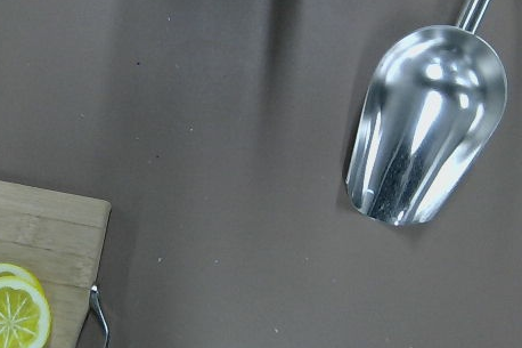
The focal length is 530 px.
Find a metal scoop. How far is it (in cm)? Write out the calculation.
Location: (438, 90)
Opposite edges: (403, 38), (504, 108)
Apparent size = sqrt((504 - 403)**2 + (108 - 38)**2) = 123 px
True size ~ 8.9 cm
Distance from the camera = focal length * true size / apparent size = 530 * 8.9 / 123 = 38.3 cm
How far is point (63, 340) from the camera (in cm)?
37.7
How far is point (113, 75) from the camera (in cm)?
41.7
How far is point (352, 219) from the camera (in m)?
0.41
